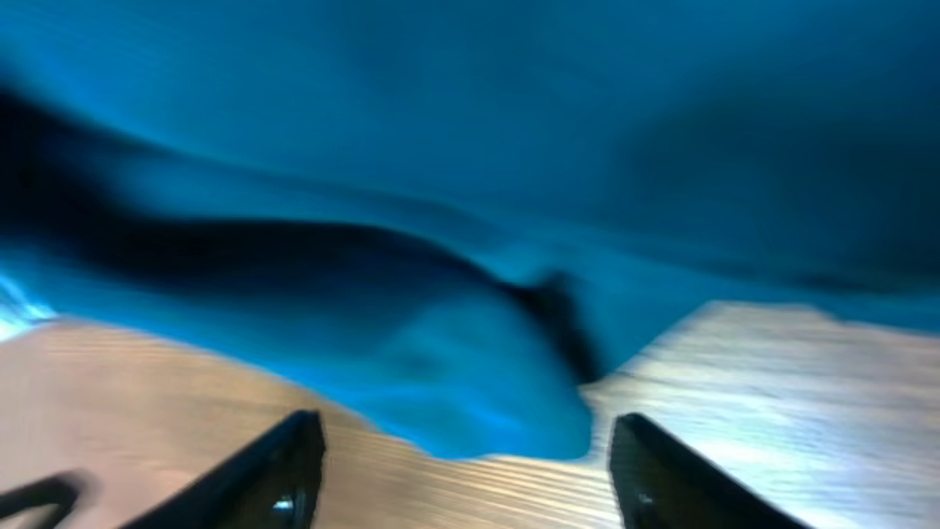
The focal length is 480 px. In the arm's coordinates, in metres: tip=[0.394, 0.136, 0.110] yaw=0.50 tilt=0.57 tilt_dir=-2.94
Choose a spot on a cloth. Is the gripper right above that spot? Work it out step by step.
Cloth: pixel (664, 156)
Where the gripper would land: (618, 285)
Error right in the image ≈ 0.012 m
Error up in the image ≈ 0.051 m
Image right, in the arm's axes = (cos(yaw), sin(yaw)) = (cos(0.50), sin(0.50)) = (0.878, 0.479)
Image up, in the arm's axes = (-sin(yaw), cos(yaw)) = (-0.479, 0.878)
Move = error right * image right + error up * image up = 0.012 * (0.878, 0.479) + 0.051 * (-0.479, 0.878) = (-0.014, 0.051) m
Target = tip + move = (0.394, 0.136) + (-0.014, 0.051) = (0.380, 0.187) m
Length of the move = sqrt((-0.014)^2 + 0.051^2) = 0.053 m
Lined up (within 0.02 m)? 0.053 >= 0.02, so no
